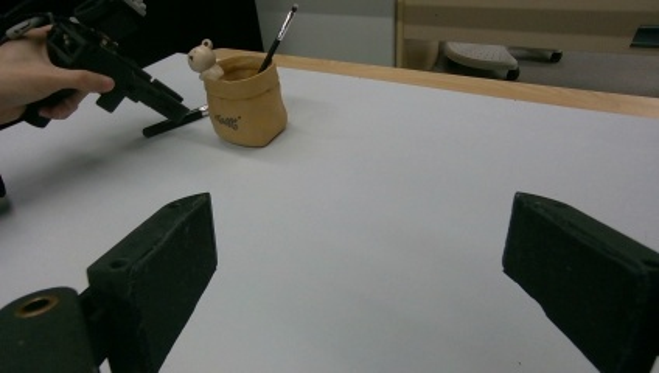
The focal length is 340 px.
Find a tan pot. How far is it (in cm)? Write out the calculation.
Position in the image: (243, 97)
Edges: (208, 110), (280, 94)
Size in the image = √((280 − 208)² + (110 − 94)²) = 74 px
Real size ≈ 7.7 cm
Distance from the camera = focal length × real size ÷ size in the image = 340 × 7.7 ÷ 74 = 35.4 cm
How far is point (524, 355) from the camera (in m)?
0.179
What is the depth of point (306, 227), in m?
0.268
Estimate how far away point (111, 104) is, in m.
0.357
